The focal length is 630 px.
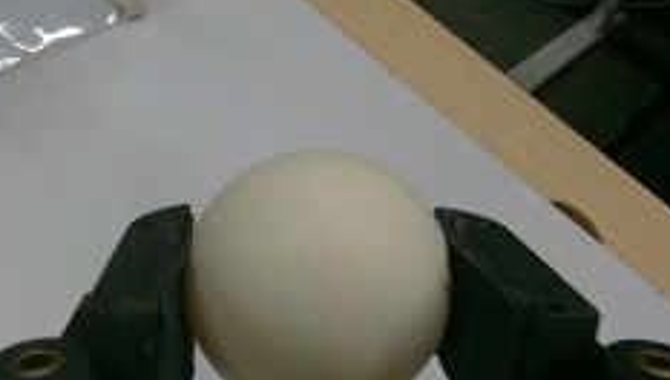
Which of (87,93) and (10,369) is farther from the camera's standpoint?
(87,93)

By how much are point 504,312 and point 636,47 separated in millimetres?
1751

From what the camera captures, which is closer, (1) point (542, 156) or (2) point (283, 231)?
(2) point (283, 231)

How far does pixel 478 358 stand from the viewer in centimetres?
8.4

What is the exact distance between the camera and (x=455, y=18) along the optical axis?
152.4cm

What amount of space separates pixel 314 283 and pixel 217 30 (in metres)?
0.328

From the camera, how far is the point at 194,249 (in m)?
0.088

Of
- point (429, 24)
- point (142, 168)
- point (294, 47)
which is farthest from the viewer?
point (429, 24)

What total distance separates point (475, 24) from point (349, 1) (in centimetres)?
114.0

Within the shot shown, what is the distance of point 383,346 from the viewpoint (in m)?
0.081

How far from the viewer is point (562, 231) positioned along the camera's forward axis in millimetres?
366

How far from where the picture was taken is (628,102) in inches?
59.53

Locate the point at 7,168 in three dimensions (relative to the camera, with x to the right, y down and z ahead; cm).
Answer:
(-15.9, -1.1, 28.7)

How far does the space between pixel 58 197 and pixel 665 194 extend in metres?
1.381

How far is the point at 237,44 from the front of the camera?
1.244 feet

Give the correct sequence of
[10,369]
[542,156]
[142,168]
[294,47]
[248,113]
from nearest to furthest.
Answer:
[10,369], [142,168], [248,113], [294,47], [542,156]

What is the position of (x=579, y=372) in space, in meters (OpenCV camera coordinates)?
(0.028, 0.021, 0.076)

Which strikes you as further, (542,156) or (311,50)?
(542,156)

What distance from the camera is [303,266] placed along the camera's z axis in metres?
0.080

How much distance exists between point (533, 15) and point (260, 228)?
1.655 meters

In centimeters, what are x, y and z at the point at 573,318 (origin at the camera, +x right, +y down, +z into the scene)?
(2.7, 1.5, 7.4)

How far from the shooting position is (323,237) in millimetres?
82

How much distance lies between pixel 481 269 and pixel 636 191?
0.396 m
